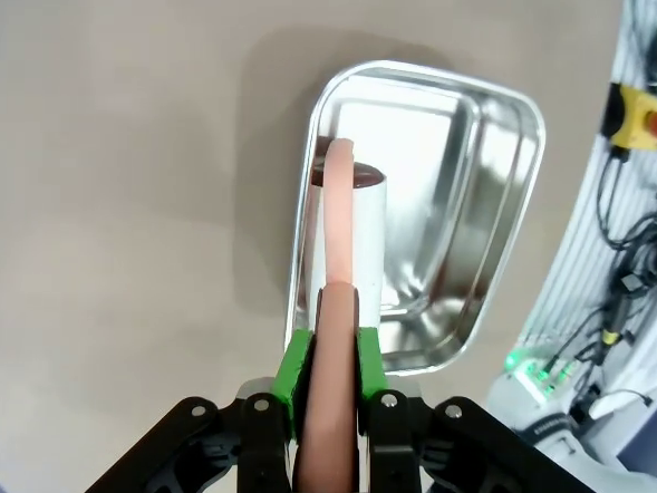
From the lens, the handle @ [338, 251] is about 16.5 centimetres away.
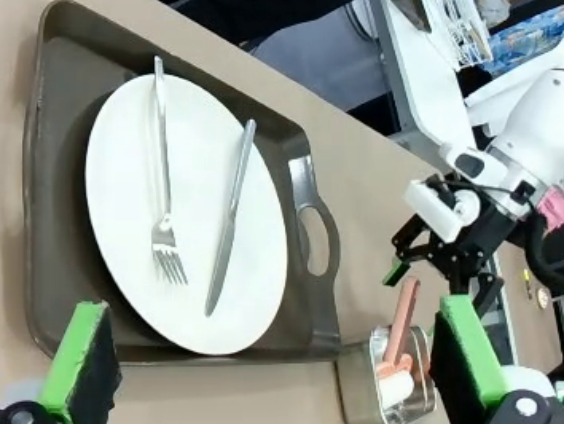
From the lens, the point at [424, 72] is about 151.5 centimetres away.
